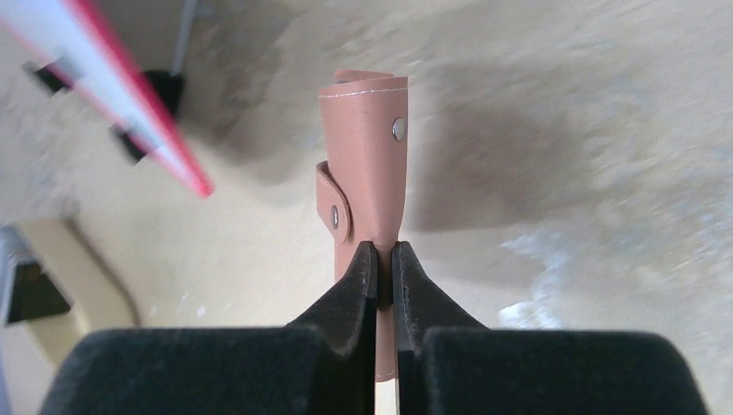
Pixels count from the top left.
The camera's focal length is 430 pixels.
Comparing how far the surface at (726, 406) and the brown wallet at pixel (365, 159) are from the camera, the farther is the surface at (726, 406).
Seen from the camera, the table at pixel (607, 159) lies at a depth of 18.3cm.
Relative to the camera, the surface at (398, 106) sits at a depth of 12.7cm.
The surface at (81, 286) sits 40.3cm from the camera.
